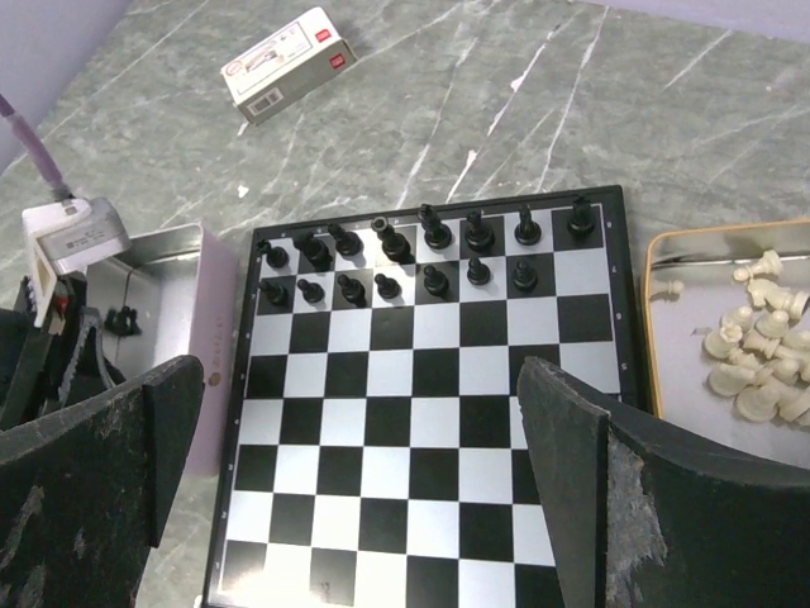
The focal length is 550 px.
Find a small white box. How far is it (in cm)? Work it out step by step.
Pixel: (305, 53)
Endpoints: (234, 99), (336, 33)
Apparent size = sqrt((336 - 234)^2 + (99 - 33)^2) = 121 px
Physical size ≈ 10.8 cm
Depth = focal length * physical size / apparent size = 550 * 10.8 / 121 = 49.1 cm
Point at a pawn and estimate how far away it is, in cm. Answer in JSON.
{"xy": [767, 266], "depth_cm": 32.4}
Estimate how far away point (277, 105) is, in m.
0.510
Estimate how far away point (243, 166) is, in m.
0.506
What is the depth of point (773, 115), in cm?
36.7
